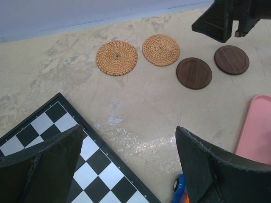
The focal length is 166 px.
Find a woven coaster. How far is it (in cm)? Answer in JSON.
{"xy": [117, 57], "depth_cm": 42.4}
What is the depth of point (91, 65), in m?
0.422
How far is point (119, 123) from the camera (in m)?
0.370
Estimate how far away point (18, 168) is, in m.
0.066
